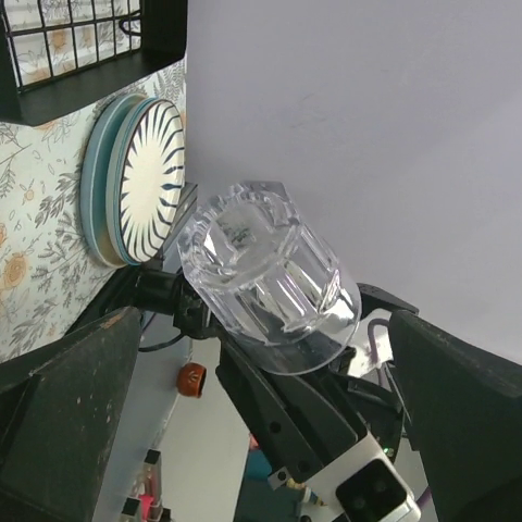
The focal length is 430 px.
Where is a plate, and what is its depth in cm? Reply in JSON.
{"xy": [147, 163], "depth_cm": 52.0}
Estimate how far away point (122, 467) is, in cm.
75.0
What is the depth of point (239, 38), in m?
0.68
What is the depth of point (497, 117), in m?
0.69
